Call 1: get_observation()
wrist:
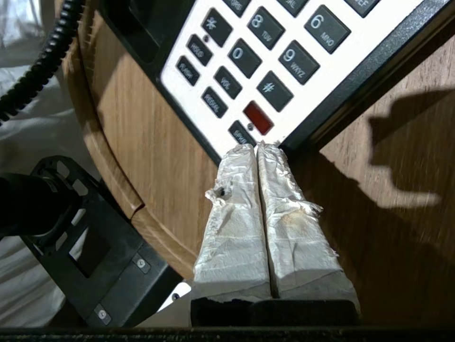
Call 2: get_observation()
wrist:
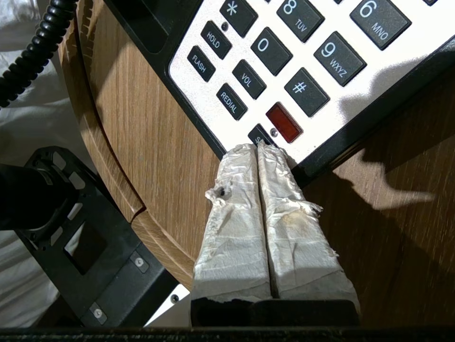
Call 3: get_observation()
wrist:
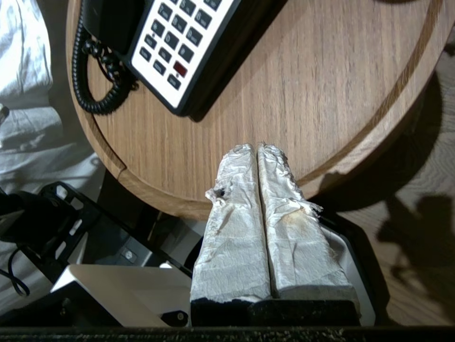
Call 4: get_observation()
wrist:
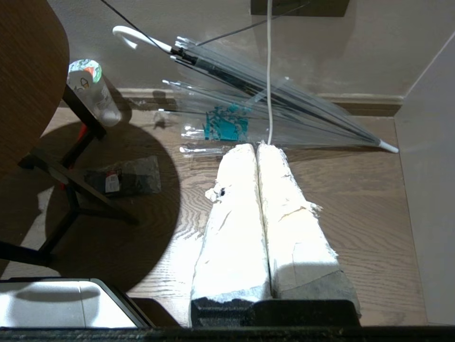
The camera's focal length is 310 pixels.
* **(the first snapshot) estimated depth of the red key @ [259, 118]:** 13.6 centimeters
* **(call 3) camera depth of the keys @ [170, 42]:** 26.3 centimeters
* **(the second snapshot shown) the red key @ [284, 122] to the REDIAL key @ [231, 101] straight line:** 2.6 centimeters
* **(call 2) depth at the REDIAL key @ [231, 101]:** 12.9 centimeters
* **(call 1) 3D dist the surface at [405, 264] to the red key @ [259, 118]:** 10.3 centimeters
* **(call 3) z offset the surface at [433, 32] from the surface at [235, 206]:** 11.2 centimeters
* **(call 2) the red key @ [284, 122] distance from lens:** 11.7 centimeters
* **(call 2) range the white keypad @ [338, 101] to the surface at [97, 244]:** 41.7 centimeters
